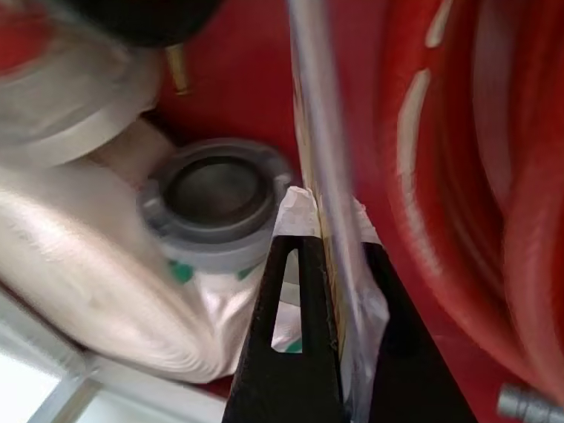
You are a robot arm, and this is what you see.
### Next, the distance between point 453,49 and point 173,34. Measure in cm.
9.7 cm

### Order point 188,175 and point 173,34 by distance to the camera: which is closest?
point 173,34

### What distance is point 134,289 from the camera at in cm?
35.0 cm

